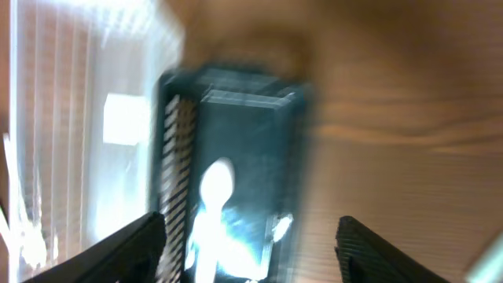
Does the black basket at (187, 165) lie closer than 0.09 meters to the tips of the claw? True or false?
False.
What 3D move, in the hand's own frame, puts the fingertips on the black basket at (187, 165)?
Left: 0.070 meters, down: 0.074 meters, forward: 0.177 meters.
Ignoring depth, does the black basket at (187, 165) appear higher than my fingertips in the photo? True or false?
True.
